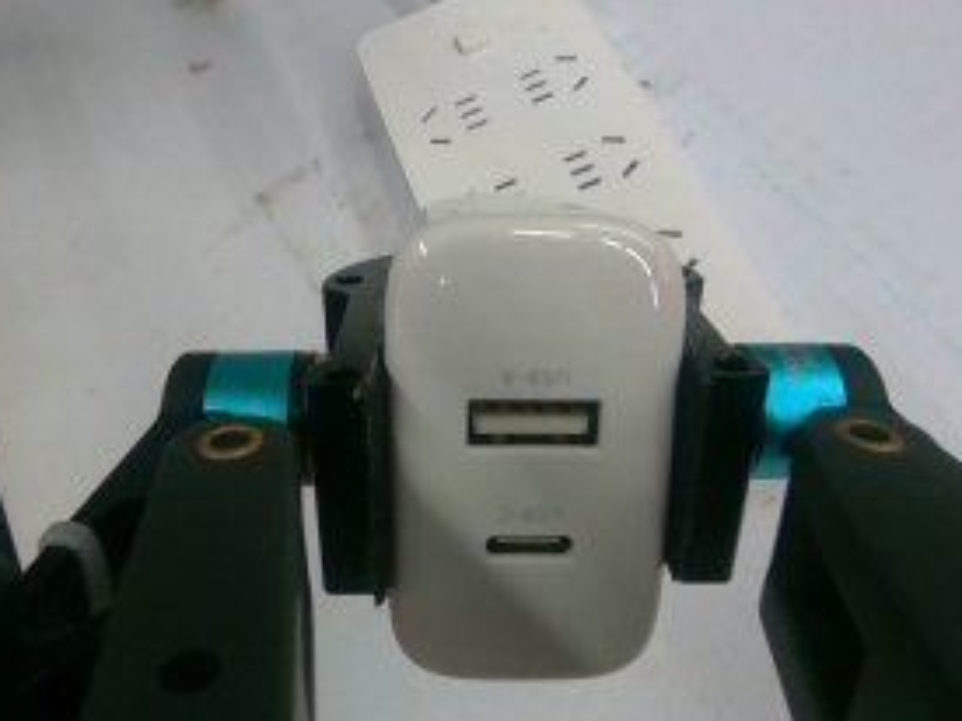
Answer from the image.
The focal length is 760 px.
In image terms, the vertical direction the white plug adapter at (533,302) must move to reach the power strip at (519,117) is up.
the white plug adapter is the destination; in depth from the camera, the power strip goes closer
